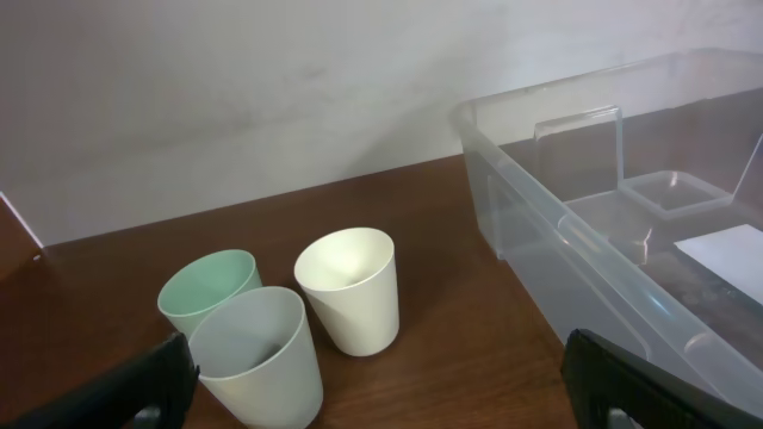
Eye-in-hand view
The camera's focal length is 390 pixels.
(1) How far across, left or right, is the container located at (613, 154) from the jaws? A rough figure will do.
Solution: Looks like 25 cm right.
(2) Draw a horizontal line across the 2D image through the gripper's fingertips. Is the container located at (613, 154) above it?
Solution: Yes.
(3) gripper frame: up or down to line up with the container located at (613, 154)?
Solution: Shift down.
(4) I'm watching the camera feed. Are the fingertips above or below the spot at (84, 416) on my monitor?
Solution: In the 2D image, the fingertips are above the spot at (84, 416).
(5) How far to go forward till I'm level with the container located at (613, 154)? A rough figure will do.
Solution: Still 33 cm.
